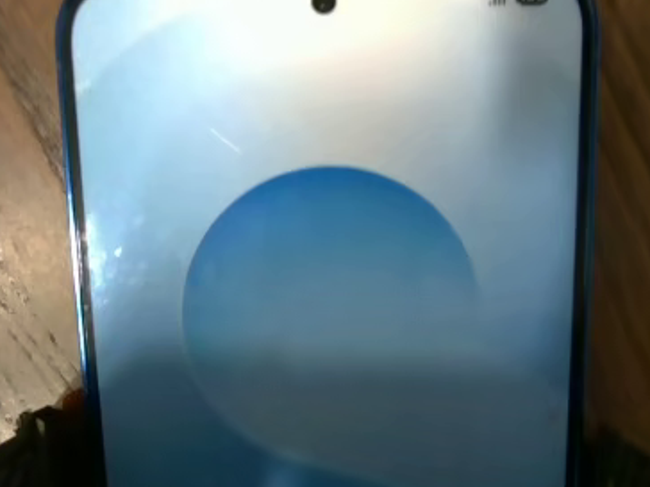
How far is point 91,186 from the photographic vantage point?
3.28 inches

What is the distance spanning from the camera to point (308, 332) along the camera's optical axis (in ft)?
0.28

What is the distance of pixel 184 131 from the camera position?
0.268 feet

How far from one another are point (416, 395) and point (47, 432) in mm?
60

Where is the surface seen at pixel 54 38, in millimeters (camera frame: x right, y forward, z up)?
(-42, 91, 32)

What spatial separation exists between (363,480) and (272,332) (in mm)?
27

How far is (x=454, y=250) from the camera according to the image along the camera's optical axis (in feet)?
0.27

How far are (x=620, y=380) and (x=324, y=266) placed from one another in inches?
2.19

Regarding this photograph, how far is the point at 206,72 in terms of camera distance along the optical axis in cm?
8.1

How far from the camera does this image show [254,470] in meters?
0.09

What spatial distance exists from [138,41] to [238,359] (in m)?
0.05

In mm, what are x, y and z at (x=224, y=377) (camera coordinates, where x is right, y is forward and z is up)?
(-15, 86, -20)

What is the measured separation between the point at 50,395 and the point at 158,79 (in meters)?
0.06

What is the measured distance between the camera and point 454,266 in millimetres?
83

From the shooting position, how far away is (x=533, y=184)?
8.2 cm

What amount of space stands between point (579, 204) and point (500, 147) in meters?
0.01

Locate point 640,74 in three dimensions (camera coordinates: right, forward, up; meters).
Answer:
(0.050, 0.092, 0.027)

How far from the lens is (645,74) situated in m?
0.09
